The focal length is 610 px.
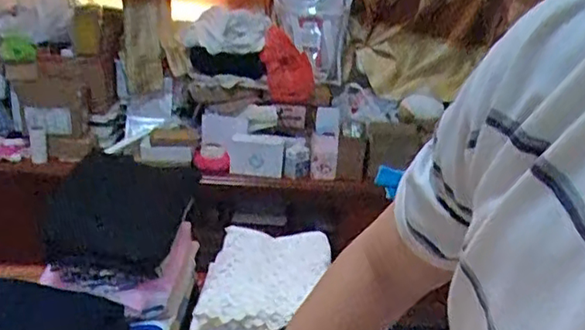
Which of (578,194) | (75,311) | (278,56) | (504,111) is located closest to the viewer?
(578,194)

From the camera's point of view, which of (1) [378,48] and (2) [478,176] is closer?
(2) [478,176]

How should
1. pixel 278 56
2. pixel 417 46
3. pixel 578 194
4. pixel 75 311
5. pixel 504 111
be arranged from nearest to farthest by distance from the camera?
pixel 578 194 < pixel 504 111 < pixel 75 311 < pixel 278 56 < pixel 417 46

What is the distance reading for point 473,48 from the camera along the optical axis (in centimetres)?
193.5

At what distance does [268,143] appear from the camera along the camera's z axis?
71.19 inches

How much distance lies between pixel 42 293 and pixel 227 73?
102.1 cm

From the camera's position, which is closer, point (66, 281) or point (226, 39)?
point (66, 281)

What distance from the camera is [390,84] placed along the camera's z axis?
6.418ft

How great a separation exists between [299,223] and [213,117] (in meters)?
0.415

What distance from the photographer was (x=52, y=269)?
104.2 centimetres

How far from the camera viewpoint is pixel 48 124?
67.83 inches

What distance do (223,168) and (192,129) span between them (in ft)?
0.487

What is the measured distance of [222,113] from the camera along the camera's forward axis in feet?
5.926

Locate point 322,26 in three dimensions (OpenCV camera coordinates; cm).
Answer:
(9.6, -44.5, 195.9)

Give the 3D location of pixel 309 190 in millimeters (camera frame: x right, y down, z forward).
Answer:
(49, 76, 1785)

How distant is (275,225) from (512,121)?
1627mm

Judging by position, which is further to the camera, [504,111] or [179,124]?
[179,124]

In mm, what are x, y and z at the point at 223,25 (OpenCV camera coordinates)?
(-219, -439, 1922)

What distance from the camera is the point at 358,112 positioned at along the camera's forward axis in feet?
6.376

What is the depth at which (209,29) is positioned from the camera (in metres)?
1.909

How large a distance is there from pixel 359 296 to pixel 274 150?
129.3 centimetres

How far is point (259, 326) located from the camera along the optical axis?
101.3 centimetres

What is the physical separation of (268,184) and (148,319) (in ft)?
2.707
